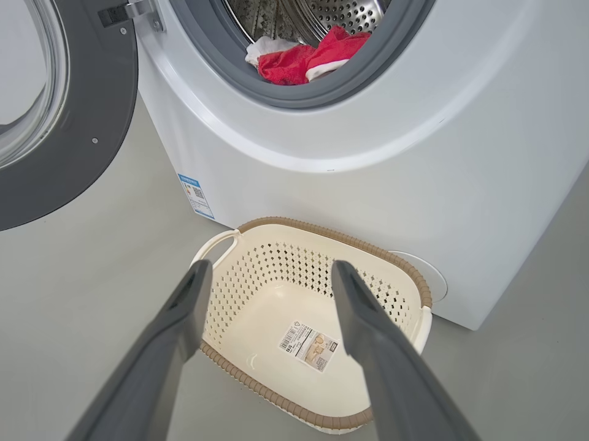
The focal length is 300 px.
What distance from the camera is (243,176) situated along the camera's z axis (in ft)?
1.652

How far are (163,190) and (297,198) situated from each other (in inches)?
21.82

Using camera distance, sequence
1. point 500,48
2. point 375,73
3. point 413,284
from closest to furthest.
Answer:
point 500,48 < point 375,73 < point 413,284

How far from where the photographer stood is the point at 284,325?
1.630ft

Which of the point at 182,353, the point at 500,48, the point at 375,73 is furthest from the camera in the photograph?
the point at 375,73

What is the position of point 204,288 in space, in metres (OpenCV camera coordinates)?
(-0.030, 0.022, 0.094)

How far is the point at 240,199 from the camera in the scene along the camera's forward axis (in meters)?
0.554

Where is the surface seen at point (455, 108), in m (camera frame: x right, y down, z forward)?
(0.138, -0.096, 0.281)

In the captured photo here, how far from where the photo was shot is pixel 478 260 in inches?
14.20

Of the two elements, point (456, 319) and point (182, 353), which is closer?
point (182, 353)

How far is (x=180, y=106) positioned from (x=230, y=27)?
137 millimetres

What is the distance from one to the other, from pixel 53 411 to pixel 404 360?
1.973 feet

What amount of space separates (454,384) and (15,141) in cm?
65.6

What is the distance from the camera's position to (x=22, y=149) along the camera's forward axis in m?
0.345

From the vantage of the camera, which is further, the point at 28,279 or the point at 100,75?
the point at 28,279

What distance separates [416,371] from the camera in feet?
0.217

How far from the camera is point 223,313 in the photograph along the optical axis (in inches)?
18.76

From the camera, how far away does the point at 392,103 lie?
32.3 centimetres

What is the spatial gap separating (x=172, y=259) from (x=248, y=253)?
24.3 centimetres

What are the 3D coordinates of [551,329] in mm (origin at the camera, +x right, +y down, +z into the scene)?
(378, 161, 458)

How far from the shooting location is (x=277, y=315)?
51.5 centimetres

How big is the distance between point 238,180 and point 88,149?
0.230m

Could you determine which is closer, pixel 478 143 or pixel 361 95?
pixel 478 143
